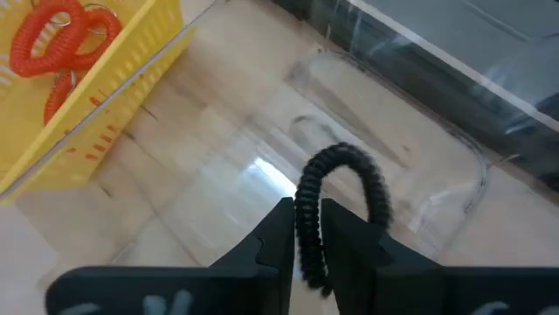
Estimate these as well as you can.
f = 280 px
**Question:** Any black spring keychain in view?
**Answer:** yes

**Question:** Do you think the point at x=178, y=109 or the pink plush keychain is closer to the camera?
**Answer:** I can't find the pink plush keychain in this picture.

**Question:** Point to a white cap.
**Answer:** I'd need a view that shows the white cap, and this one doesn't.

